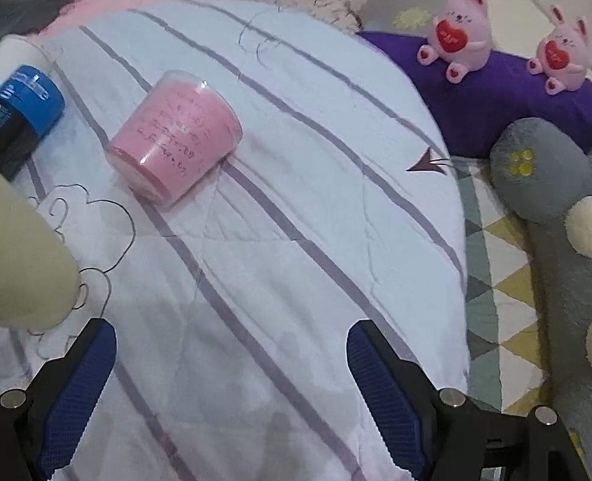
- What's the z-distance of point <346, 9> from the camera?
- Approximately 113.8 cm
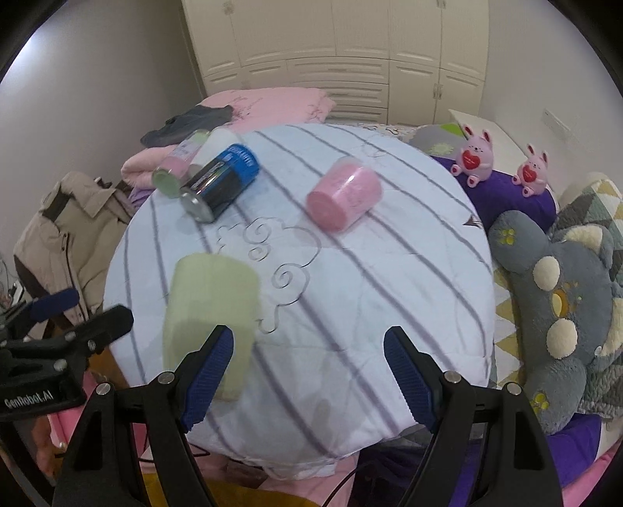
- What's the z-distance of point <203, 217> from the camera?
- Approximately 28.9 cm
